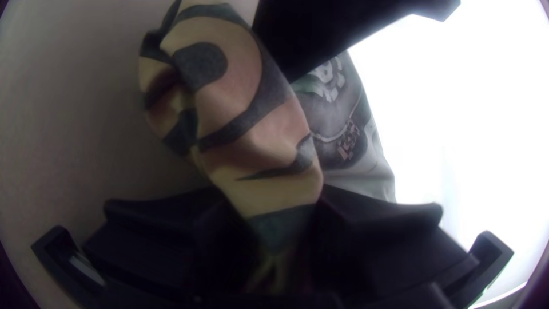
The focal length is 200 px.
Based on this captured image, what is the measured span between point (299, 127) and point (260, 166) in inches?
0.77

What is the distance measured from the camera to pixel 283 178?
0.225ft

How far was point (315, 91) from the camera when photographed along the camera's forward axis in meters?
0.104

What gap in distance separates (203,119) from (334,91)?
85 millimetres

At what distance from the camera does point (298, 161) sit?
0.068m

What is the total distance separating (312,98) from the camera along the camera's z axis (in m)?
0.101

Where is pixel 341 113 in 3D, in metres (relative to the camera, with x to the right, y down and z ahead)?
(0.041, -0.011, 0.117)

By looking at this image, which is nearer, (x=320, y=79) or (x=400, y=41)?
(x=320, y=79)

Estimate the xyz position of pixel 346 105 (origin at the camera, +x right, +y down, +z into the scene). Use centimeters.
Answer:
(4.7, -1.7, 12.3)

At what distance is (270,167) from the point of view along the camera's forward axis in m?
0.067

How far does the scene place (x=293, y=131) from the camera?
69 mm

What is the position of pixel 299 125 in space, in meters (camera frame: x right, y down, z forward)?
(0.009, -0.002, 0.070)

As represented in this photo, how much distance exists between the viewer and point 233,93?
60 mm

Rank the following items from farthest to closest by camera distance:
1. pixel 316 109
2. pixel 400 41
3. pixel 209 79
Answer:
pixel 400 41, pixel 316 109, pixel 209 79

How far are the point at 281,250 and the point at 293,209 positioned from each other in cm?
2.0

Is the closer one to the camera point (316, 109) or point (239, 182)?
point (239, 182)

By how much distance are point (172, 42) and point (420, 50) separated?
0.570m

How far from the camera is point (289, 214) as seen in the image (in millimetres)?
69

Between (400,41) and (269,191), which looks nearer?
(269,191)

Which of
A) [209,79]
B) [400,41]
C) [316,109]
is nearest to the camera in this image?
[209,79]

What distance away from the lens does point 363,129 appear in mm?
130
